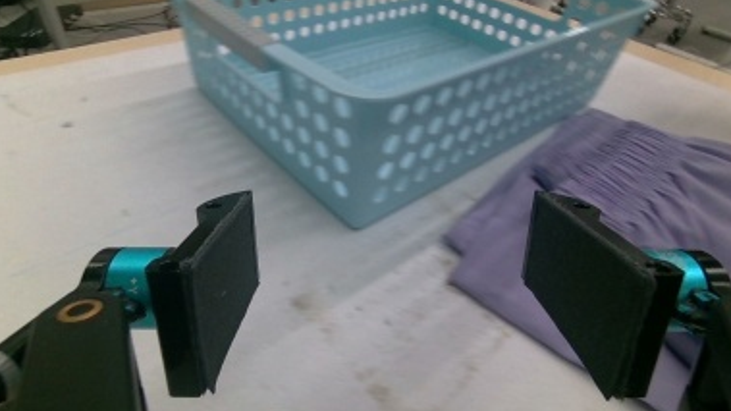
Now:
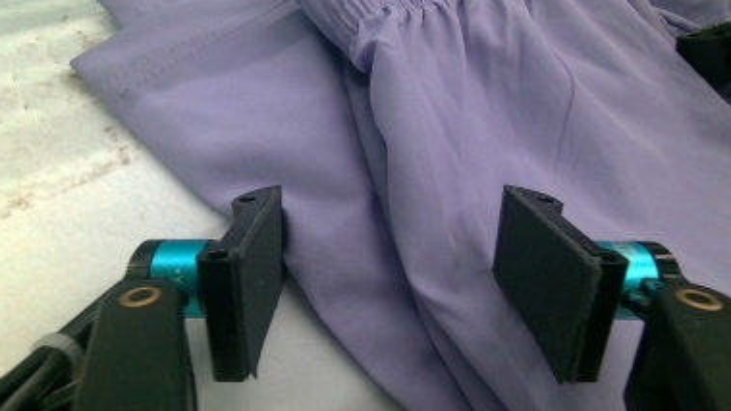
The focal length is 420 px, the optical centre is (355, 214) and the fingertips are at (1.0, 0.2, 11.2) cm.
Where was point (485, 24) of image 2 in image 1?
[673, 217]
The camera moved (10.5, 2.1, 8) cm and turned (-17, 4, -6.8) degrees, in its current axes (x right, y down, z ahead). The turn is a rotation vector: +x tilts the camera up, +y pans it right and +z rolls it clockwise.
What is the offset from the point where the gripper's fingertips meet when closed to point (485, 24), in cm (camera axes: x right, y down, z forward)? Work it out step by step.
In image 1: (673, 217)
Lens distortion: small
Corrected for the turn = (673, 217) rotated by (17, -4, 6.8) degrees = (642, 128)
Disparity in x = 642 − 485 = 157 px
Pixels from centre = 642 − 355 = 287 px
Depth = (focal length × move right − pixels from centre × move ahead) ÷ disparity = (420 × 10.5 − 287 × 8) ÷ 157 = (4410 − 2296) ÷ 157 = 2114 ÷ 157 = 13.5 cm
Right of the camera = (x − centre x) × depth ÷ focal length = (485 − 355) × 13.5 ÷ 420 = 4.2 cm
Down from the camera = (y − centre y) × depth ÷ focal length = (24 − 214) × 13.5 ÷ 420 = -6.1 cm
From the fingertips = (right, down, depth) − fingertips = (4.2, -6.1, 13.5) − (1.0, 0.2, 11.2) = (3.2, -6.3, 2.3) cm
Between the fingers? no
